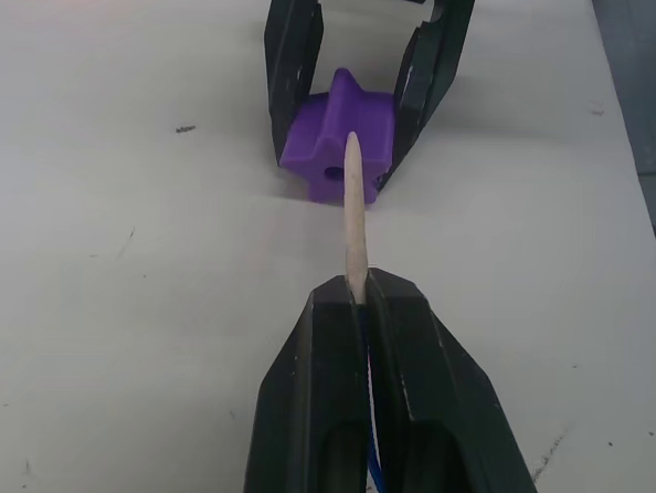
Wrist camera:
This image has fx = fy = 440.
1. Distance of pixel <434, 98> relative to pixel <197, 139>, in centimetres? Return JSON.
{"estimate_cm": 8.7}
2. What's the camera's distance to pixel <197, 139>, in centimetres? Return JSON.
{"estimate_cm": 16.2}
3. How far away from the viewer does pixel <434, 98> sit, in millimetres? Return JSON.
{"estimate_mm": 135}
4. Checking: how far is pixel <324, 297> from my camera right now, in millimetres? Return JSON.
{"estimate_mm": 80}
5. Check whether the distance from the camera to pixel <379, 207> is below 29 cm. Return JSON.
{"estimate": true}
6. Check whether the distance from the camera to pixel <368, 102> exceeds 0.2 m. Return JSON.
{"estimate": false}
